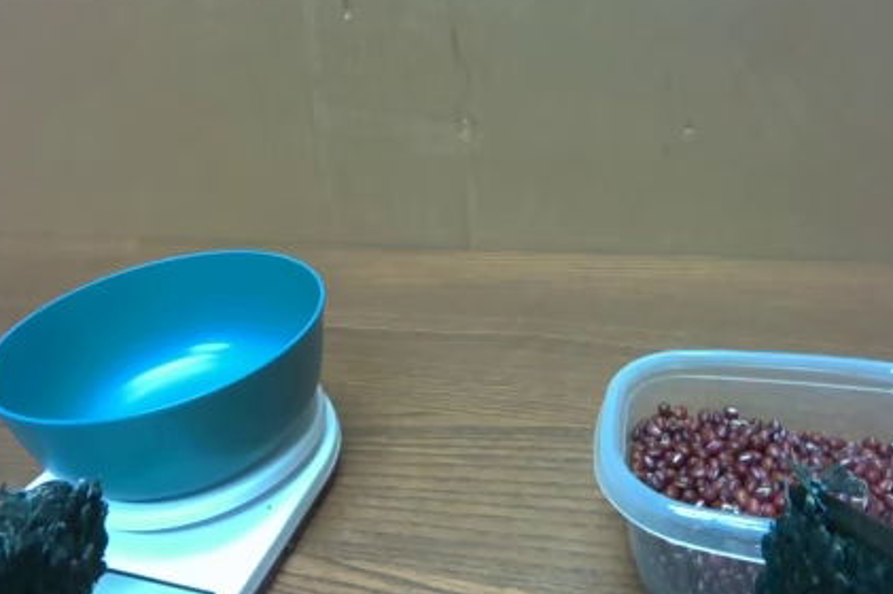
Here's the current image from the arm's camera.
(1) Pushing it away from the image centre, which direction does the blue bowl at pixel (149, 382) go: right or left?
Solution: Left.
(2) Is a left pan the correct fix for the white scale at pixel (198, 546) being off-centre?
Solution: Yes.
